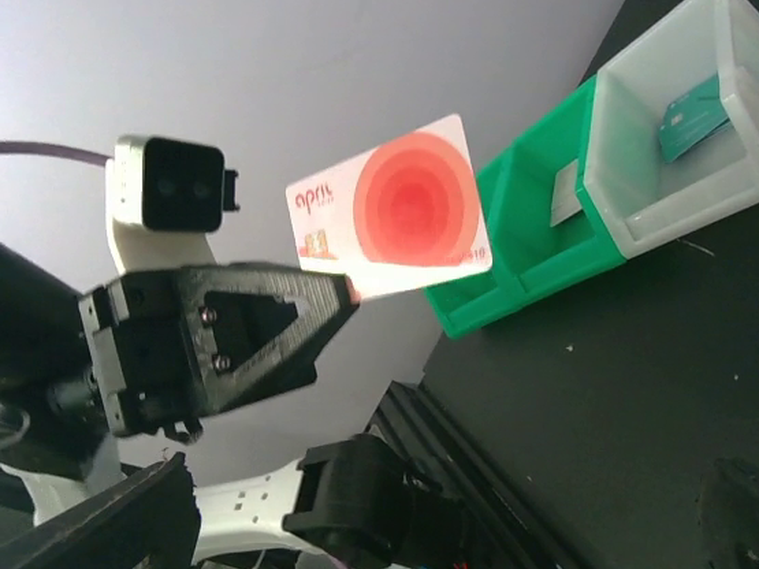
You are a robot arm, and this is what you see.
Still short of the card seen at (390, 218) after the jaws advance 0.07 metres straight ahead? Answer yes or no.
Yes.

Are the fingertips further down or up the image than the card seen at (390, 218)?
Down.

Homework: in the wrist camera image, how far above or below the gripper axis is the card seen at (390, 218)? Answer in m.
up 0.014

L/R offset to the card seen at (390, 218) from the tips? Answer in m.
left 0.020

